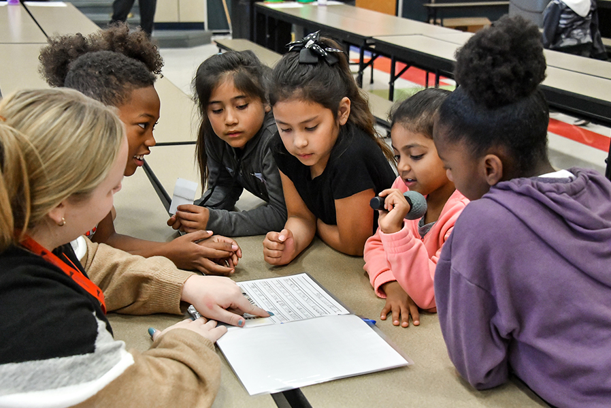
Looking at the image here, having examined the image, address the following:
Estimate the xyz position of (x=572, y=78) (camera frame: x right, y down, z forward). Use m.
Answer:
(1.34, -0.63, 3.01)

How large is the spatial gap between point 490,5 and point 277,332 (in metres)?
8.93

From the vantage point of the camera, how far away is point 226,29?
28.9 ft

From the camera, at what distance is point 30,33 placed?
3.87m

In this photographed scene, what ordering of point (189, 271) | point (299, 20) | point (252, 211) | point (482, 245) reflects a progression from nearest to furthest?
point (482, 245) → point (189, 271) → point (252, 211) → point (299, 20)

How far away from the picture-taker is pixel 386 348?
1.06 metres

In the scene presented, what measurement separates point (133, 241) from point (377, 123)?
6.48 ft

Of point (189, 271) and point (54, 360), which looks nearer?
point (54, 360)

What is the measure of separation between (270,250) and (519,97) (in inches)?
27.1

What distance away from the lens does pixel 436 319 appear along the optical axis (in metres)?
1.19

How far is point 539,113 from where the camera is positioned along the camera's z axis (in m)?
0.93

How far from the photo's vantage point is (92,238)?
1.44m

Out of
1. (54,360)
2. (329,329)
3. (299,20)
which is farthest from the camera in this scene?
(299,20)

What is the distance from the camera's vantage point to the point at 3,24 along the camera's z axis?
4144 mm

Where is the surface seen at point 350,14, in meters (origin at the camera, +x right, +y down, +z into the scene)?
(0.38, -1.61, 5.10)

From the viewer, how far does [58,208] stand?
2.64 ft

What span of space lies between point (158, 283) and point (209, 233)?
278 millimetres

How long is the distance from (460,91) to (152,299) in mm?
697

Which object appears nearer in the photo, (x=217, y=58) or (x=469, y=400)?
(x=469, y=400)

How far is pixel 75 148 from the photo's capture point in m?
0.79

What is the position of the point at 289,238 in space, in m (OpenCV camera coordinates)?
(-0.04, 0.08, 1.44)

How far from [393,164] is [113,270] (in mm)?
902

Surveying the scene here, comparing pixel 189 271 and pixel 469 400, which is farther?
pixel 189 271
